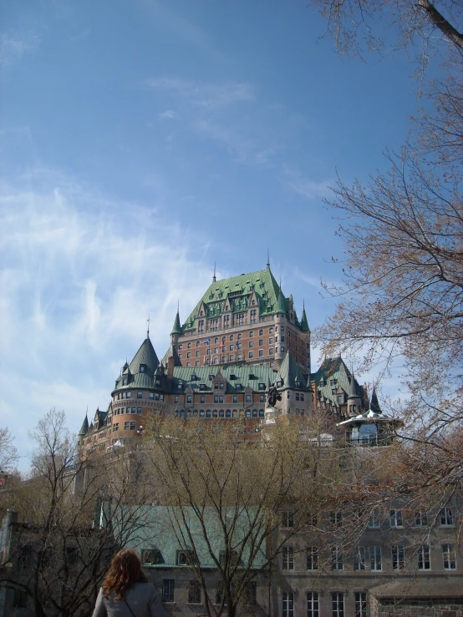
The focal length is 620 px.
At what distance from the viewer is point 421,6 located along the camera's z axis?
11.3 meters

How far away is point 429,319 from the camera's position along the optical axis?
12250 millimetres

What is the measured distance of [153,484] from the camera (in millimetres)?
42688

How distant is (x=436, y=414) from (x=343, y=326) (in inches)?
104

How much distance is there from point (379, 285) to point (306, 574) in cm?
3021

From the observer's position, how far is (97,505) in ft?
120

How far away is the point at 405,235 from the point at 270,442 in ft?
91.1

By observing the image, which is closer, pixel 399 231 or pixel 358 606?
pixel 399 231

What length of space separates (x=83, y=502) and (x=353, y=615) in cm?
1705

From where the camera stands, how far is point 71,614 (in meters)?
28.0

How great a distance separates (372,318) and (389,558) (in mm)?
29721

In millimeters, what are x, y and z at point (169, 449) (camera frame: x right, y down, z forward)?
(-3123, 7085, 30906)

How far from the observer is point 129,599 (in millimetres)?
5766

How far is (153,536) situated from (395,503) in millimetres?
14203

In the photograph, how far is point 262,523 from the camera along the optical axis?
3111 centimetres

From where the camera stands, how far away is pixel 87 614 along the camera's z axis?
98.4ft

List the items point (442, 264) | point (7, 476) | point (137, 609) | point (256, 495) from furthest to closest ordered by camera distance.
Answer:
point (7, 476) > point (256, 495) > point (442, 264) > point (137, 609)

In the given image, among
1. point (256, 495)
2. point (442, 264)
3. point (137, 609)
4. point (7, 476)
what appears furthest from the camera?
point (7, 476)

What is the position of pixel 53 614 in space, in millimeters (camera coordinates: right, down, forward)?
(-9802, 16849, 33844)

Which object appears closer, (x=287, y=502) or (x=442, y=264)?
(x=442, y=264)

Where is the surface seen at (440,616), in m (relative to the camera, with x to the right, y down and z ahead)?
(11.23, 16.55, 33.06)

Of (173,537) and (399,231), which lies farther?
(173,537)

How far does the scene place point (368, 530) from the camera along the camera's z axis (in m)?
37.6
